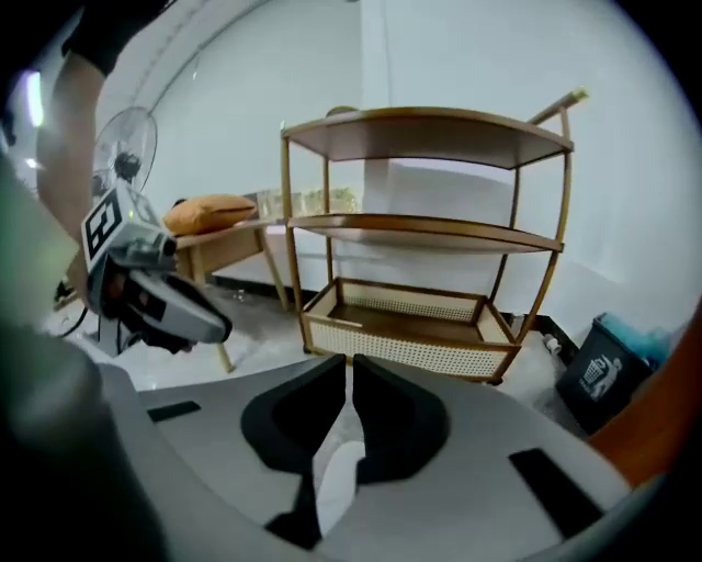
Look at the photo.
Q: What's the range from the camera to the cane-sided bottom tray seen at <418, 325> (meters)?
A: 0.627
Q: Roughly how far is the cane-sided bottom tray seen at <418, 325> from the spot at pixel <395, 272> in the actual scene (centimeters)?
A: 23.3
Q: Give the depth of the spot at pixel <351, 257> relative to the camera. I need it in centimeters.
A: 68.4
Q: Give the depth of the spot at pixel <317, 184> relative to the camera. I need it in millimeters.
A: 794
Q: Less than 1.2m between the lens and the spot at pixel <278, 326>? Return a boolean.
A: True
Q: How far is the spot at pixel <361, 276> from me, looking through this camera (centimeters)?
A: 71.4
